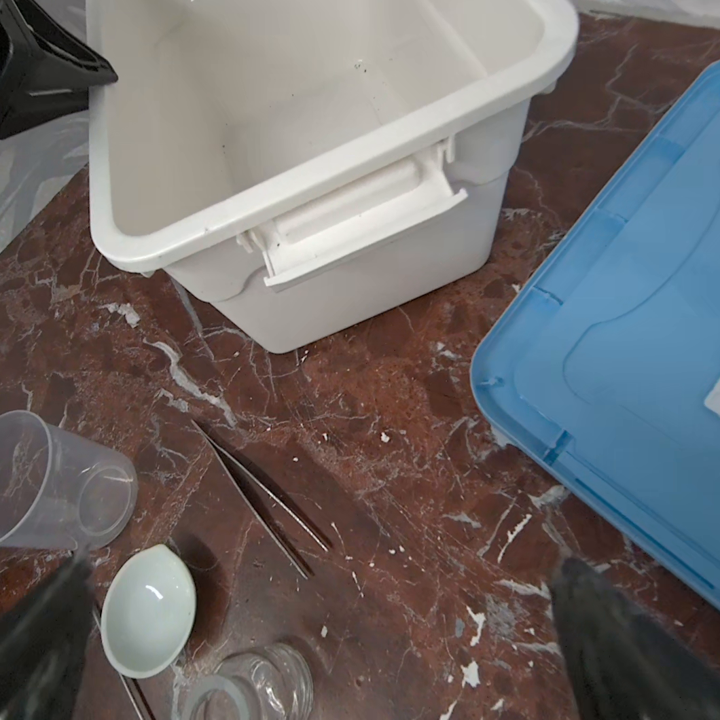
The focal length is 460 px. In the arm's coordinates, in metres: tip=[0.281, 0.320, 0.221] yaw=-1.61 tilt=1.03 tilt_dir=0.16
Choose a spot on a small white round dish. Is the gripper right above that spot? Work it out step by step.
Small white round dish: at (150, 605)
Going straight down, the gripper lands at: (422, 592)
Error right in the image ≈ -0.175 m
Error up in the image ≈ -0.005 m
Image right, in the arm's axes = (cos(yaw), sin(yaw)) = (cos(-1.61), sin(-1.61)) = (-0.039, -0.999)
Image up, in the arm's axes = (-sin(yaw), cos(yaw)) = (0.999, -0.039)
Move = error right × image right + error up × image up = -0.175 × (-0.039, -0.999) + (-0.005) × (0.999, -0.039) = (0.002, 0.175) m
Goal = tip + move = (0.281, 0.320) + (0.002, 0.175) = (0.283, 0.495) m
Length of the move = √(0.002² + 0.175²) = 0.175 m
Lined up (within 0.02 m)? 0.175 ≥ 0.02, so no
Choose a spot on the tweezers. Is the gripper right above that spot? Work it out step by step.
Tweezers: at (227, 458)
Going straight down, the gripper lands at: (422, 592)
Error right in the image ≈ -0.133 m
Error up in the image ≈ 0.083 m
Image right, in the arm's axes = (cos(yaw), sin(yaw)) = (cos(-1.61), sin(-1.61)) = (-0.039, -0.999)
Image up, in the arm's axes = (-sin(yaw), cos(yaw)) = (0.999, -0.039)
Move = error right × image right + error up × image up = -0.133 × (-0.039, -0.999) + 0.083 × (0.999, -0.039) = (0.088, 0.130) m
Goal = tip + move = (0.281, 0.320) + (0.088, 0.130) = (0.369, 0.450) m
Length of the move = √(0.088² + 0.130²) = 0.157 m
Lined up (within 0.02 m)? 0.157 ≥ 0.02, so no
